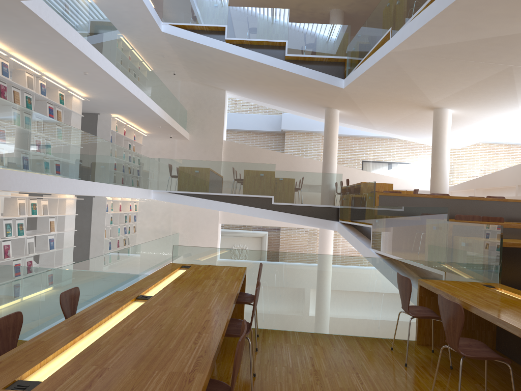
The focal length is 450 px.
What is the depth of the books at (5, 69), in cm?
669.3
